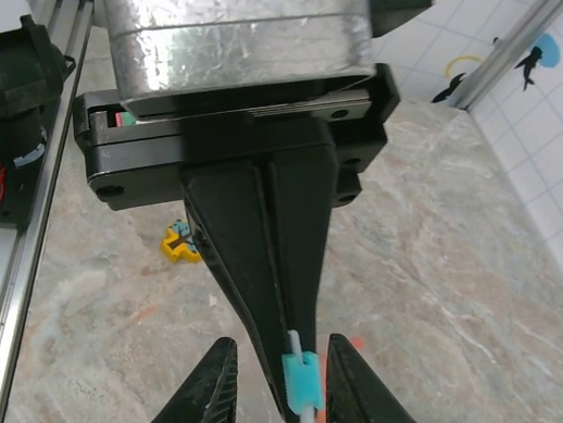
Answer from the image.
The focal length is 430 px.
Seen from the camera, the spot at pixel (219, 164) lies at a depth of 0.119 meters.
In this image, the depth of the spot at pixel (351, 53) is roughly 0.072 meters.
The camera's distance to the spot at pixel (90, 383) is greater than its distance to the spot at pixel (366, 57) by 0.275 meters.
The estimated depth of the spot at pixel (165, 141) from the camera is 0.117 meters.
